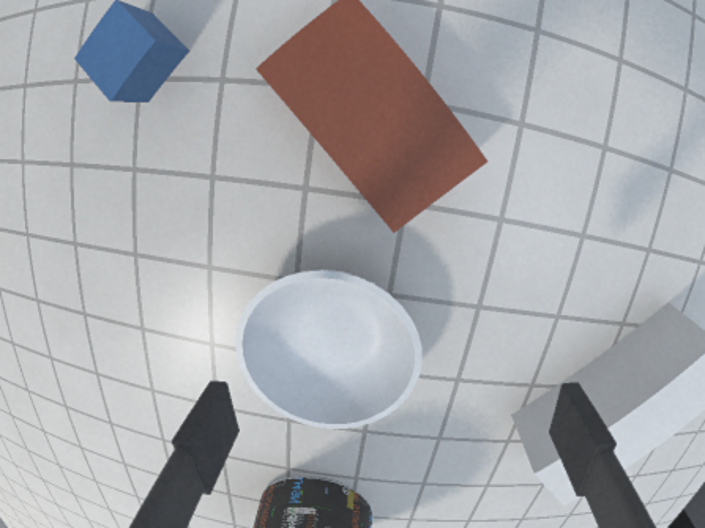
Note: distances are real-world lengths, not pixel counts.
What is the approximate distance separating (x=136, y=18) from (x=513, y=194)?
17.0 cm

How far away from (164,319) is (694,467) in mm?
404

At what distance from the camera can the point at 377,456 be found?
0.215m

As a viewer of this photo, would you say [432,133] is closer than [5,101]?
Yes

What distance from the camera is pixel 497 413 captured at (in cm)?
19.9

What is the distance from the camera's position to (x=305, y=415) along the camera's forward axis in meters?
0.178

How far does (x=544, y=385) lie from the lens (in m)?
0.191

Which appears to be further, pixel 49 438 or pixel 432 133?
pixel 49 438

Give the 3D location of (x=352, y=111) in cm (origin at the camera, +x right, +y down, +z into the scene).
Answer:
(-0.1, -5.1, 12.8)

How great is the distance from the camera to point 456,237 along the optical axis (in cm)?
16.8

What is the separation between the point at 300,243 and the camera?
0.174 metres

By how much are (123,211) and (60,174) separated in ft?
0.154

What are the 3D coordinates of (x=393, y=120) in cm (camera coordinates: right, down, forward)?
(1.3, -4.8, 12.8)

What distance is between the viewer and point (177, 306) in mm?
189

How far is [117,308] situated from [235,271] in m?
0.078

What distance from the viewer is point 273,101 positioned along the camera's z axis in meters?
0.154
